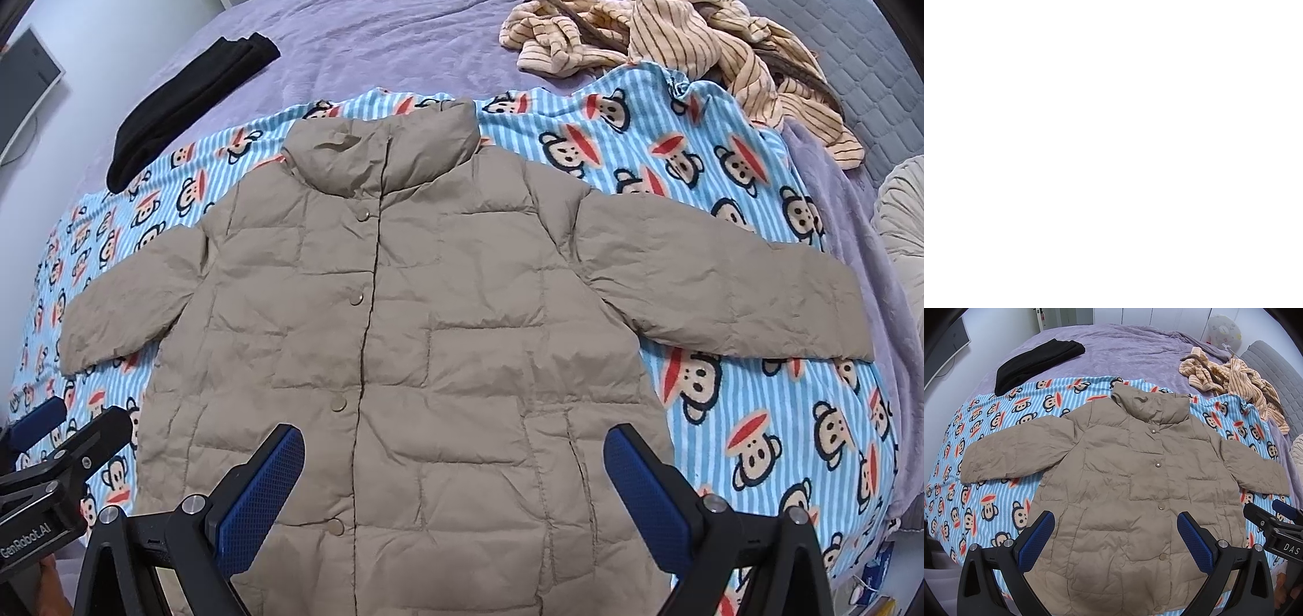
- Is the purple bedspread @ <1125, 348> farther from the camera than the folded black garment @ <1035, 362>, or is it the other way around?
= purple bedspread
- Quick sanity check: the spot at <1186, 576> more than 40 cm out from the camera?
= no
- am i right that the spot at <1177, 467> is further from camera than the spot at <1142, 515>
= yes
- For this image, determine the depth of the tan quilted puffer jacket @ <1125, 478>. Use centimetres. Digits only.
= 31.1
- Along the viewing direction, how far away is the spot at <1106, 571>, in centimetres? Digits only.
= 21.8
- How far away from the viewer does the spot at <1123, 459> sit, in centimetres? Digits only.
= 33.1
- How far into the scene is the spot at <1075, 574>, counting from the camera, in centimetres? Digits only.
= 21.3
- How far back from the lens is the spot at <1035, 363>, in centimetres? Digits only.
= 44.6
